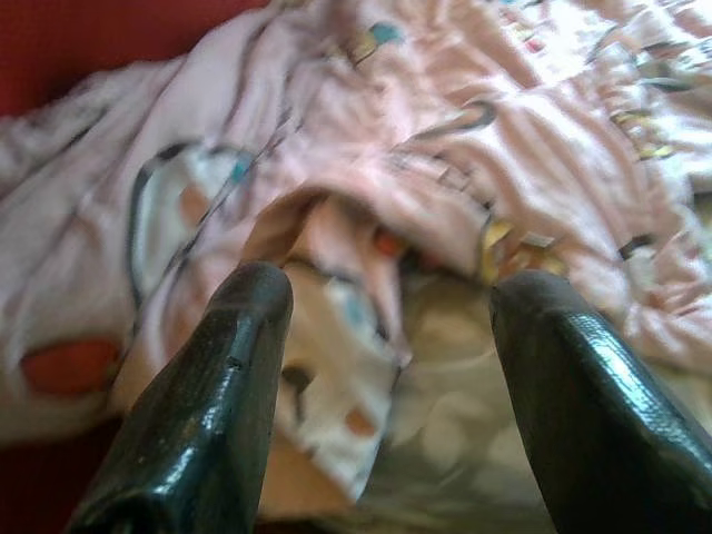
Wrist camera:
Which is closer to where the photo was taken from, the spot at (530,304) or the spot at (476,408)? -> The spot at (530,304).
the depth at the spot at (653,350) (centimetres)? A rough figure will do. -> Roughly 33 cm from the viewpoint.
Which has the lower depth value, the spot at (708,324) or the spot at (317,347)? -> It's the spot at (317,347).
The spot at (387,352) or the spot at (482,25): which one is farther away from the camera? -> That's the spot at (482,25).
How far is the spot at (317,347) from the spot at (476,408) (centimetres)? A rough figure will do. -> Looks like 13 cm.
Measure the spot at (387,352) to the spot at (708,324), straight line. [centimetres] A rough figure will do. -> Looks like 25 cm.
